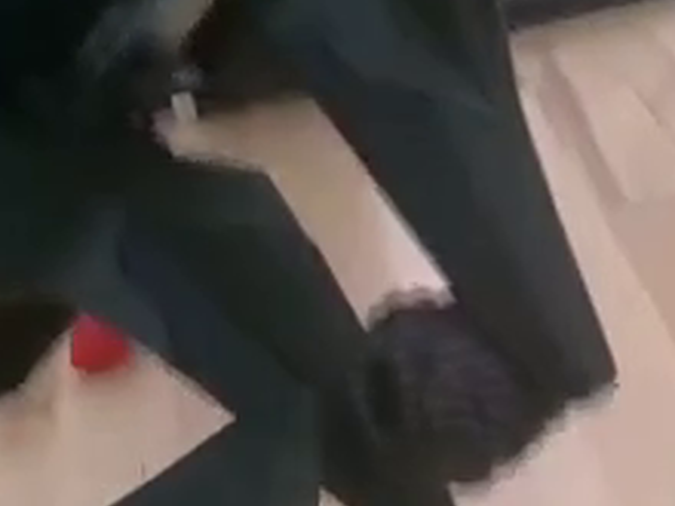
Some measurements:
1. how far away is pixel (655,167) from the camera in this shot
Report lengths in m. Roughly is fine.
0.44 m
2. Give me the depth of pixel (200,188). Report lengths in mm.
143 mm
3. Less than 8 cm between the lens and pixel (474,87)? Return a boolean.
False
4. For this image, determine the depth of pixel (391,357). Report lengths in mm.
117 mm
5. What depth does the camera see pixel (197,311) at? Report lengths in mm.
130 mm
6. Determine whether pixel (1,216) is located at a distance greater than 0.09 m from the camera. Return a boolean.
True
